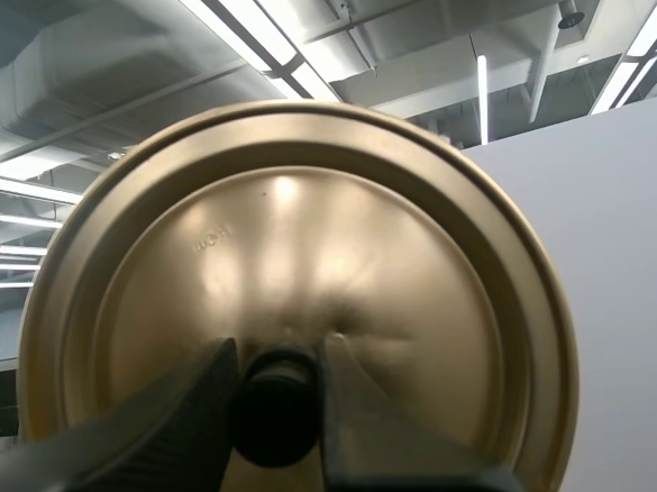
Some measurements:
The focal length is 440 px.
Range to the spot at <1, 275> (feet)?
15.8 feet
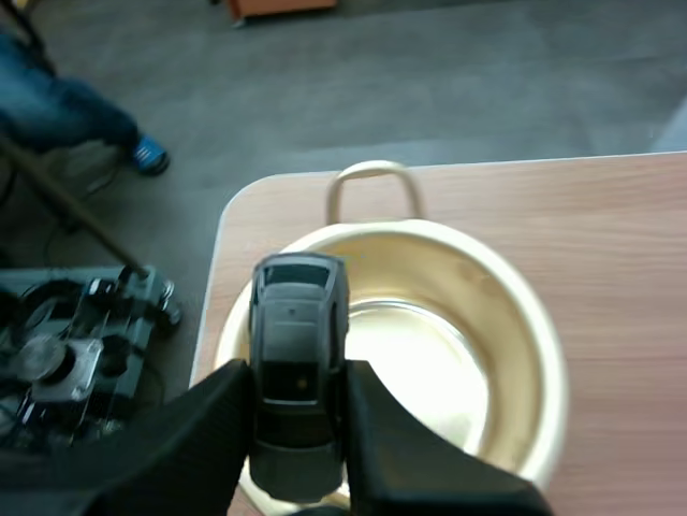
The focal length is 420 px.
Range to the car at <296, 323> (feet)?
0.4 feet
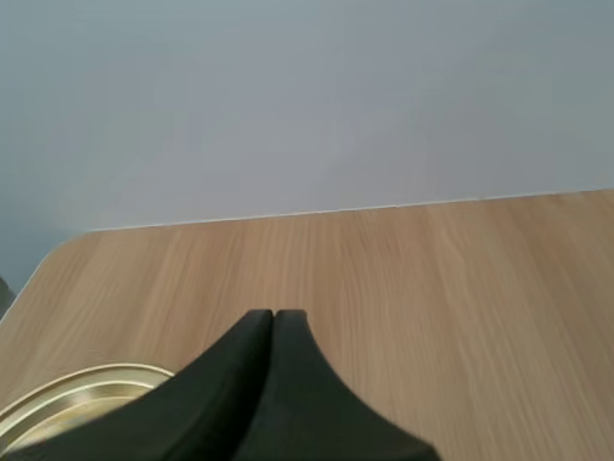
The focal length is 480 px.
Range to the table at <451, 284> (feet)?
1.4 feet
